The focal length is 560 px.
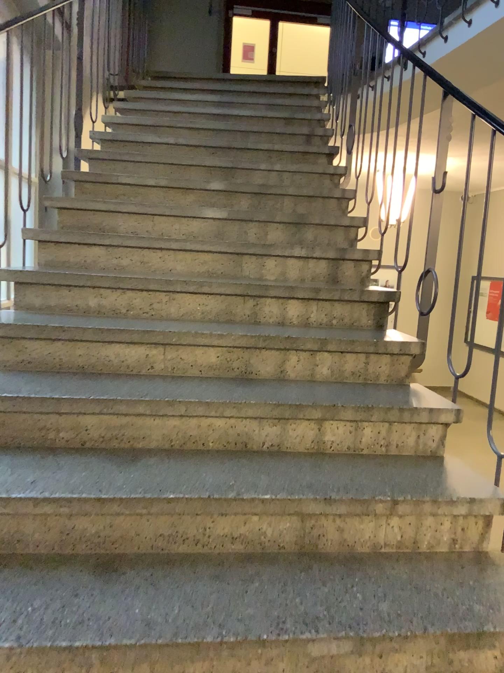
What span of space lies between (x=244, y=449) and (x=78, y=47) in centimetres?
286

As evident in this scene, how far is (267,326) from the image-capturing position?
7.31ft

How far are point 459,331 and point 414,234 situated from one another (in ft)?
1.80

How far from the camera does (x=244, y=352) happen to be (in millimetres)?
2021

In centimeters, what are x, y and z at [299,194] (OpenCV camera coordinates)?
(27, -76, 315)

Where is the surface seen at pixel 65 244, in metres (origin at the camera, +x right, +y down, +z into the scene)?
(-0.87, -0.39, 2.60)

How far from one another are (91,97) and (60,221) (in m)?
1.20

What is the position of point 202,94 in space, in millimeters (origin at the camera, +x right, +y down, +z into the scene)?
(-407, -1950, 4645)

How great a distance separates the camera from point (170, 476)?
4.94ft

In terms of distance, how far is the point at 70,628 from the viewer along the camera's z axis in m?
1.13

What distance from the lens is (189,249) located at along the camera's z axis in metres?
2.59

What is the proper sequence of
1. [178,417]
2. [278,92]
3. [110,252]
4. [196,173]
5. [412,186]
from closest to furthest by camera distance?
[178,417], [412,186], [110,252], [196,173], [278,92]

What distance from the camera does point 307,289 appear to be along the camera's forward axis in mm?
2324

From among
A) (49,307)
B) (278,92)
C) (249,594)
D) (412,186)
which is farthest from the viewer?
(278,92)

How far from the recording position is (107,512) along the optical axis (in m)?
1.39

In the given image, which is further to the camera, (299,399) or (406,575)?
(299,399)

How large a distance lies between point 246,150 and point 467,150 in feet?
6.67

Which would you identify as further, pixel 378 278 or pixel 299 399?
pixel 378 278

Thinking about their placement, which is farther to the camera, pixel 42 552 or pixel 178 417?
pixel 178 417

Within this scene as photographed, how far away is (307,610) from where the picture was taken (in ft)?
4.05

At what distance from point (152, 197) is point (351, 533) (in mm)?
2063

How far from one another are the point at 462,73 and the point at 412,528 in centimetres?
337

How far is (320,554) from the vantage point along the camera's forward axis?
147 cm
